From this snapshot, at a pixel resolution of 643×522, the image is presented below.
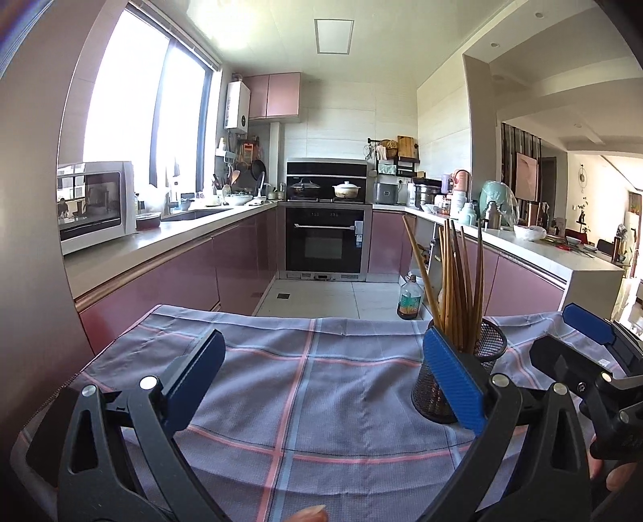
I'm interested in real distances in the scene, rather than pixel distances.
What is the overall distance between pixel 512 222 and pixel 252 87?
111.73 inches

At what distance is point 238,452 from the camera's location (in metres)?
0.16

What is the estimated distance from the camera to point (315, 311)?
1913 mm

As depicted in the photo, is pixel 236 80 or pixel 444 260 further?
pixel 236 80

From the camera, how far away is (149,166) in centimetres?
128.4

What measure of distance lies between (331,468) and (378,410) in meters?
0.09

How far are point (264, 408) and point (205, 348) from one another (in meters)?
0.18

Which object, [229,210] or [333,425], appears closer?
[333,425]

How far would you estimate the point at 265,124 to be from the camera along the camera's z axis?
2565 mm

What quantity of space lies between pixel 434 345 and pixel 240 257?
139.1 cm

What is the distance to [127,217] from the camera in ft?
1.98

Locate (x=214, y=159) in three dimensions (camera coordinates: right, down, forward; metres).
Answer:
(-1.022, -0.935, 2.018)

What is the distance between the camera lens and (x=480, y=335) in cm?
22.7

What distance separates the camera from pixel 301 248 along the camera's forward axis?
2.45 m

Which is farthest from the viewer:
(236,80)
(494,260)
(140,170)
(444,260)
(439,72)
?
(236,80)

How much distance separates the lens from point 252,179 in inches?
102.18

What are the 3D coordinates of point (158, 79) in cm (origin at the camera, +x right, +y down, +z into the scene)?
(-116.6, -126.4, 108.5)
